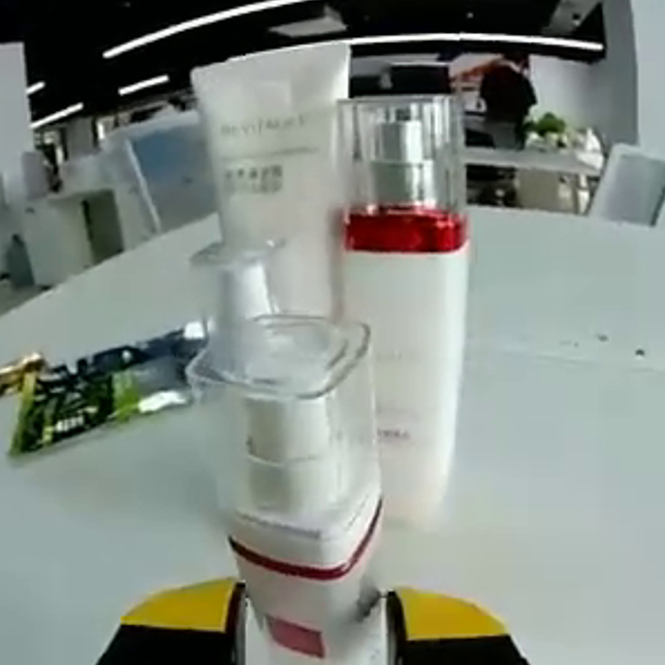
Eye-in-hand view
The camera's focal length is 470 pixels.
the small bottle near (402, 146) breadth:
3.9 centimeters.
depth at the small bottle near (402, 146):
13.1 centimeters.
